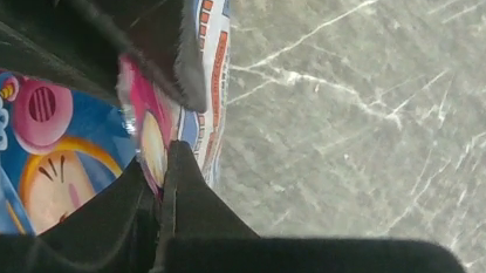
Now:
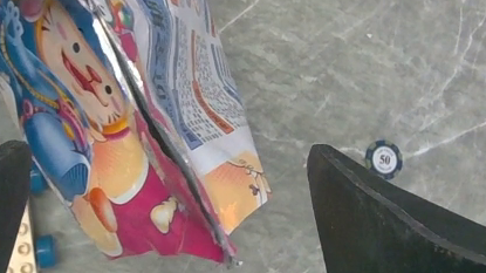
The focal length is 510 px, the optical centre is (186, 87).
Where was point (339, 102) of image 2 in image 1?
[296, 219]
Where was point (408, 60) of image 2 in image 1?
[370, 190]
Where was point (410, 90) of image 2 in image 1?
[362, 221]
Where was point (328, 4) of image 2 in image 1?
[320, 112]
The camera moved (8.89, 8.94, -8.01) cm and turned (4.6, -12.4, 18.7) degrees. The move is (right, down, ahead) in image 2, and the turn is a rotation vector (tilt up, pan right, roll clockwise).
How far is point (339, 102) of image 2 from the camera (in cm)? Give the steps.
Same point in image 1: (296, 219)
Lens distortion: small
Corrected for the turn = (296, 219) rotated by (-4.6, 12.4, -18.7) degrees = (470, 210)
Parallax in x = 470 - 339 = 131 px
Pixels from centre = 470 - 186 = 284 px
Depth = (focal length * move right - pixels from centre * move ahead) / parallax = (510 * 8.89 - 284 * (-8.01)) / 131 = (4533.9 - (-2274.84)) / 131 = 6808.74 / 131 = 52.0 cm
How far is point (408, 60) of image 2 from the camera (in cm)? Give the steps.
Same point in image 1: (370, 190)
Lens distortion: small
Corrected for the turn = (370, 190) rotated by (-4.6, 12.4, -18.7) degrees = (545, 154)
Parallax in x = 545 - 408 = 137 px
Pixels from centre = 545 - 186 = 359 px
Depth = (focal length * move right - pixels from centre * move ahead) / parallax = (510 * 8.89 - 359 * (-8.01)) / 137 = (4533.9 - (-2875.59)) / 137 = 7409.49 / 137 = 54.1 cm
